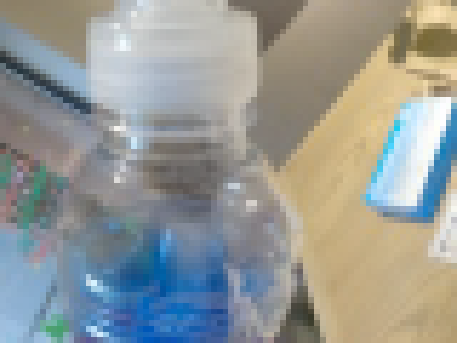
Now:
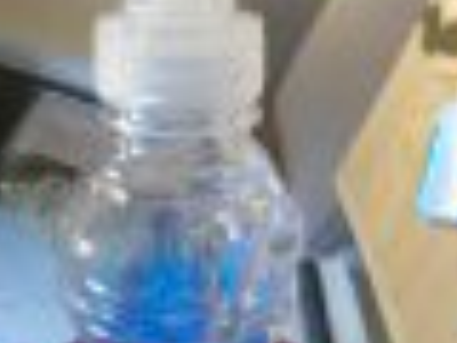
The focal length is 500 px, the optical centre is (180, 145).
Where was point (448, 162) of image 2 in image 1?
[407, 155]
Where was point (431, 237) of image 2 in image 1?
[378, 229]
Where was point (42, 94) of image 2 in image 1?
out of view
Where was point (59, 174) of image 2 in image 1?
out of view
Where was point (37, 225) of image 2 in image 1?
out of view
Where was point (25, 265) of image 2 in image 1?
out of view
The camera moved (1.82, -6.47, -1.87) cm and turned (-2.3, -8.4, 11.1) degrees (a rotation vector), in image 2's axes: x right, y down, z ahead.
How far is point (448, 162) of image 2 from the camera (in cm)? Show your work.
Match in image 1: (407, 155)
Lens distortion: too large to triangulate
Depth ≈ 38.4 cm
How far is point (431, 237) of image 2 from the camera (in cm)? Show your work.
Match in image 1: (378, 229)
Lens distortion: too large to triangulate
Depth ≈ 41.2 cm
